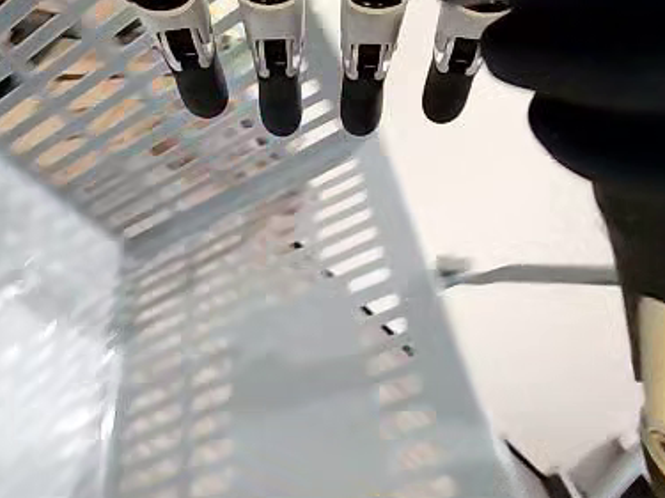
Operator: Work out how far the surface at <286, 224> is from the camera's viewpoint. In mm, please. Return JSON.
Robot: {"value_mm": 310}
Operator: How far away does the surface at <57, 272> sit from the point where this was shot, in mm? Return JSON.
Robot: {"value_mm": 309}
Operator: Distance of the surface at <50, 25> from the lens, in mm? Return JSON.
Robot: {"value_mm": 256}
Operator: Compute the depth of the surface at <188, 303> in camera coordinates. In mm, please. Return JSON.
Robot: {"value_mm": 317}
